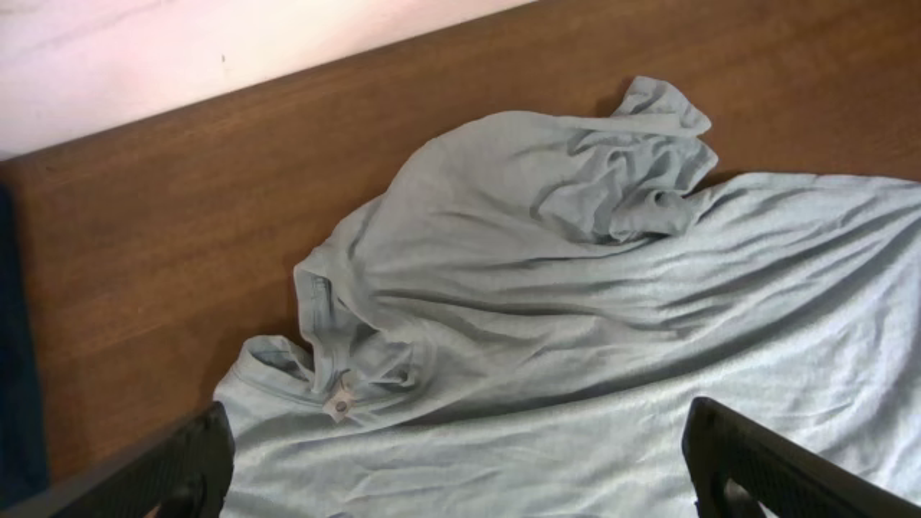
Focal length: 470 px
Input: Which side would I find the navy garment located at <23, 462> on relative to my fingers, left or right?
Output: Left.
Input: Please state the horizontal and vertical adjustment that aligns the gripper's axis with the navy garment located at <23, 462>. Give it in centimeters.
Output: Left: 25.4 centimeters; down: 15.2 centimeters.
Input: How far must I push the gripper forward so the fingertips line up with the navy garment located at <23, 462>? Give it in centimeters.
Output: 11.9 centimeters.
